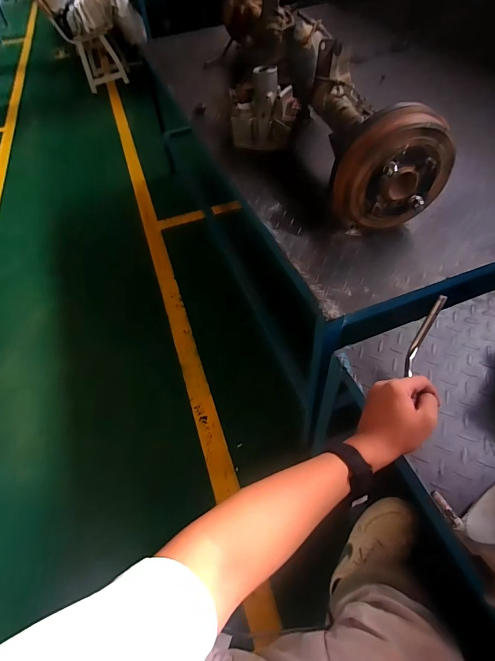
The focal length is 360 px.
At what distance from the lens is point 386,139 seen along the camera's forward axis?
0.610 meters

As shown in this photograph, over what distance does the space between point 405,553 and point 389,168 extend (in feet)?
2.412

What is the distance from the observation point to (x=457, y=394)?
544 mm

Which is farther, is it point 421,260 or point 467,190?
point 467,190

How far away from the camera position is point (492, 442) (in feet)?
1.645

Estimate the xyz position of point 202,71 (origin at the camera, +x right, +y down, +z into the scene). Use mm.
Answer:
(-172, -992, 1370)

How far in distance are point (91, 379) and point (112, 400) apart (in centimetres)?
12.4

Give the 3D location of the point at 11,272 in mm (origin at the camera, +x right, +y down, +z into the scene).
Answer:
(-1138, -281, 1726)

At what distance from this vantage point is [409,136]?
0.609 metres

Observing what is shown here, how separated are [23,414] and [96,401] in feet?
0.852

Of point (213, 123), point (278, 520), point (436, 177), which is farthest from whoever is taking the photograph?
point (213, 123)

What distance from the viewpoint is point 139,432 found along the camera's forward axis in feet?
5.024

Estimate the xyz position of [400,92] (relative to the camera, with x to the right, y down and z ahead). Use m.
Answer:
(0.506, -0.787, 1.186)

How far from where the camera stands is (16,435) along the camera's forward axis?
1301 millimetres

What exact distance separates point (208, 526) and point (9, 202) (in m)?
2.275

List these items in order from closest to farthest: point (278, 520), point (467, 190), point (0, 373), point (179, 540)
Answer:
point (179, 540), point (278, 520), point (467, 190), point (0, 373)

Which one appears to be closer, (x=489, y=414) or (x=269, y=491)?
(x=269, y=491)

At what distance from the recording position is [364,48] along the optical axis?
4.350 ft

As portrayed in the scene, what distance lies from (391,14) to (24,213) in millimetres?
2260

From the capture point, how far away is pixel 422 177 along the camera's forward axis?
668 mm

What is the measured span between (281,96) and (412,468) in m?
0.921

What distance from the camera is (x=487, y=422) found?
51.8 centimetres

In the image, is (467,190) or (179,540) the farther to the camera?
(467,190)
